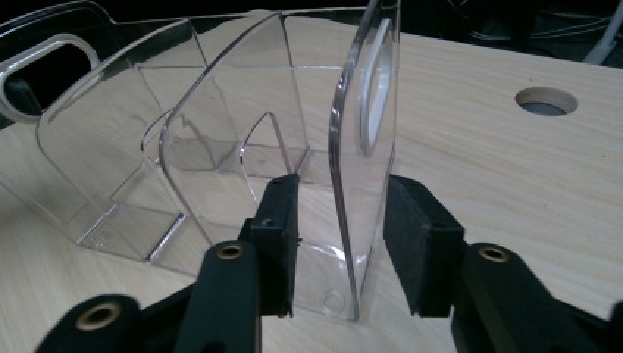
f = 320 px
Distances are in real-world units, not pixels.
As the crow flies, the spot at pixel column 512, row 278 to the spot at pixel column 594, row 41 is 208.5 cm.
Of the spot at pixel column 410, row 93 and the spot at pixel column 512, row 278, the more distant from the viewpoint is the spot at pixel column 410, row 93.
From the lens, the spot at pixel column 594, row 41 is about 152.7 cm away.
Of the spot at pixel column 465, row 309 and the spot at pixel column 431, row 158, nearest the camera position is the spot at pixel column 465, row 309.
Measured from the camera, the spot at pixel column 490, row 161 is 25.6 cm away.
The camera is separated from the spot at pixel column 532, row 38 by 158.6 cm.
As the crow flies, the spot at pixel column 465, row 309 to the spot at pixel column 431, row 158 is 21.9 cm.
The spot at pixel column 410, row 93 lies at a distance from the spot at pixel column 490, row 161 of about 12.1 cm.
